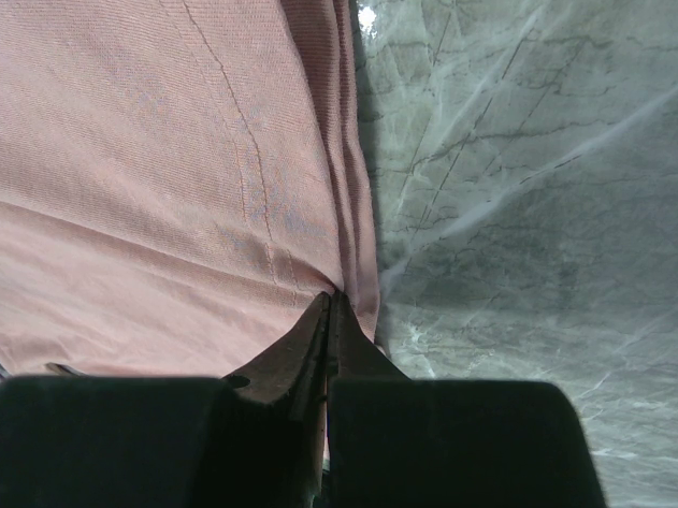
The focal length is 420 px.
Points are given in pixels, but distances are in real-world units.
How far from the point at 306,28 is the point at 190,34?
0.092ft

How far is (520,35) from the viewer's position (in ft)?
0.235

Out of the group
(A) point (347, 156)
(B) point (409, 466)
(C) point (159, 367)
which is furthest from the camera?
(C) point (159, 367)

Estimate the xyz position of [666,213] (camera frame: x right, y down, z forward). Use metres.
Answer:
(0.069, -0.009, 0.086)

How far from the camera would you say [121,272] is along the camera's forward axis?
20.6 centimetres

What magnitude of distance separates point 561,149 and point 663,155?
18 millimetres

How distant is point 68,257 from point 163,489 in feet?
0.749

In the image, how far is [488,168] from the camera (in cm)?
9.4

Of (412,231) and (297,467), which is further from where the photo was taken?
(412,231)

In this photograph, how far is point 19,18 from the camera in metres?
0.105

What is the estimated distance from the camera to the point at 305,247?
0.435 feet

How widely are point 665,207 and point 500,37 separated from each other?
0.165ft

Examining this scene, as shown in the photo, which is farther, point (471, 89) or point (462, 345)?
point (462, 345)

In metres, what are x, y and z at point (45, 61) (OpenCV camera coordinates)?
(-0.079, -0.052, 0.114)

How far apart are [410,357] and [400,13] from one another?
0.431 ft

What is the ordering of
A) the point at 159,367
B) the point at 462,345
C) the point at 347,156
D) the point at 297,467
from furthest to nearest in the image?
the point at 159,367 > the point at 462,345 > the point at 347,156 > the point at 297,467

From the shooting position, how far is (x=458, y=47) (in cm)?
7.7

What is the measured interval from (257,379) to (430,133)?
2.45 inches

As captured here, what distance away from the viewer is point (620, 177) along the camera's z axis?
0.276 feet

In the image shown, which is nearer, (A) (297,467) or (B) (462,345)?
(A) (297,467)

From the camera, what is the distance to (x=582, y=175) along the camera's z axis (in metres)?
0.087

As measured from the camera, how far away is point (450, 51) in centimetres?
7.8

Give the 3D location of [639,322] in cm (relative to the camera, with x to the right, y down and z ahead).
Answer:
(8.2, 1.9, 11.3)
